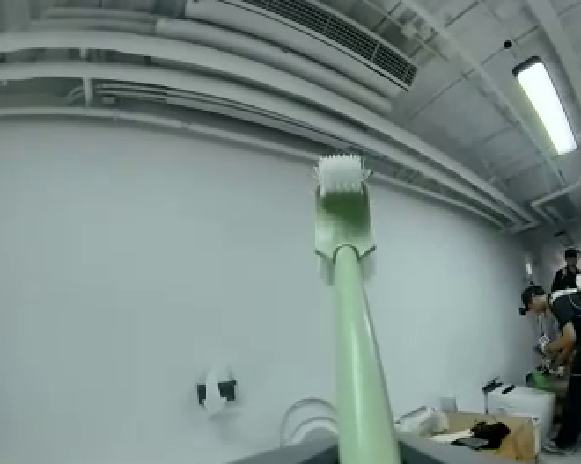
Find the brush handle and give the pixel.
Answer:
[365,438]

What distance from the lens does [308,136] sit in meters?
1.850

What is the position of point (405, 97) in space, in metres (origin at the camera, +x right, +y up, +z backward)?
(0.769, 1.024, -1.807)

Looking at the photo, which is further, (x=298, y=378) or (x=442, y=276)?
(x=442, y=276)

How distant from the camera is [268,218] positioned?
1.570 m

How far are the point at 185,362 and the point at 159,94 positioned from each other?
137.6 cm

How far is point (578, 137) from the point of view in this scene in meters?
1.568

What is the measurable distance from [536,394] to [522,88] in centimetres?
232.6

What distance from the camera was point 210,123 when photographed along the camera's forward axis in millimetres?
1617

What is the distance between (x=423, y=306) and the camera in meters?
1.789

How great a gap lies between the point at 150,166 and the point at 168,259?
0.522 m

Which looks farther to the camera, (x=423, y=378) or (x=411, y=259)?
(x=411, y=259)

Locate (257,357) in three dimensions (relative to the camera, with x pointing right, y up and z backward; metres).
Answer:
(-0.181, -0.593, -1.209)

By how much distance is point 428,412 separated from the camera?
1.202m

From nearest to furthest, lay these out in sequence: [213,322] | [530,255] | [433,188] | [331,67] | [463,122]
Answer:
[213,322] → [331,67] → [463,122] → [433,188] → [530,255]

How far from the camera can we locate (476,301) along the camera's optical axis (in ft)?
7.033

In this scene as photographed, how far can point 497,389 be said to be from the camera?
1.627m

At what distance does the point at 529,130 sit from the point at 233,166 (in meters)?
2.192
